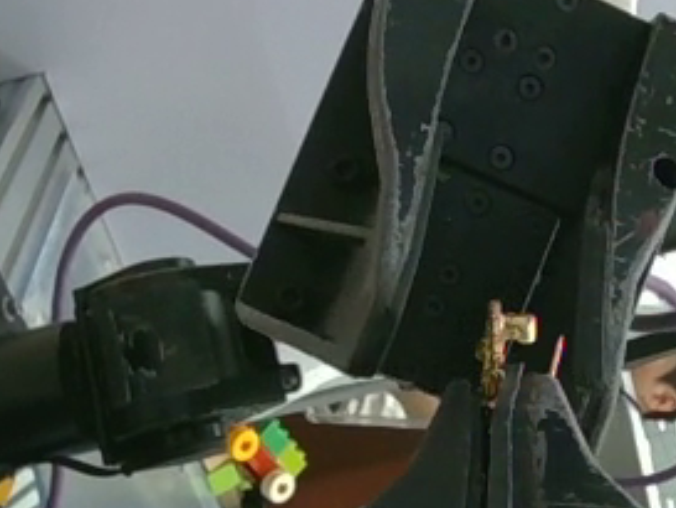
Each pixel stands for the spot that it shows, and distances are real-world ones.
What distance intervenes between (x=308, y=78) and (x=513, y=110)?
0.551 meters

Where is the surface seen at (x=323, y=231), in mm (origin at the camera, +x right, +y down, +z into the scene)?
(-2, -5, 228)

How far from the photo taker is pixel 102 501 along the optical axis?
0.695 metres

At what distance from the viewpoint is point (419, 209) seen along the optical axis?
19.1cm

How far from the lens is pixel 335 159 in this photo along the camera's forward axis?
0.237 meters

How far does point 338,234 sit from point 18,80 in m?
0.604

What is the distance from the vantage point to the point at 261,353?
1.596 ft

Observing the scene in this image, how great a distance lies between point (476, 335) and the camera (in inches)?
9.36

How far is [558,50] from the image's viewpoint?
0.243m

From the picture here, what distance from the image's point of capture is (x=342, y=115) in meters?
0.240

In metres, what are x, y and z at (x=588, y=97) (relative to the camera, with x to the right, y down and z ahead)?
(0.058, -0.036, 0.243)

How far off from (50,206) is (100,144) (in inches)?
3.42

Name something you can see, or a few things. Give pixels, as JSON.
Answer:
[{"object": "brooch", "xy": [506, 333]}]

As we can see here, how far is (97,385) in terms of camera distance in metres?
0.489
